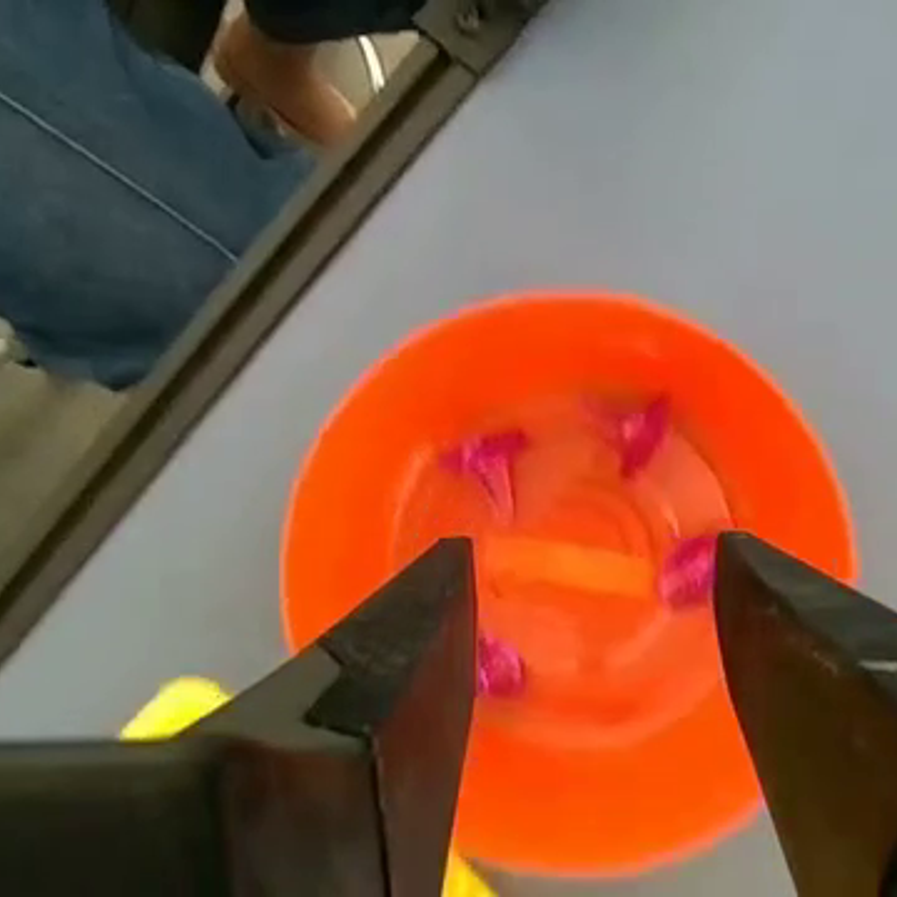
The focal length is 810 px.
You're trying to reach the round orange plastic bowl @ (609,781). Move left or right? right
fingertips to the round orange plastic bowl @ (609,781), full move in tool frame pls 10 mm right, then 79 mm down, then 49 mm forward
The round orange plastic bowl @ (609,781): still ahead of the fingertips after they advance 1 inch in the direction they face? yes
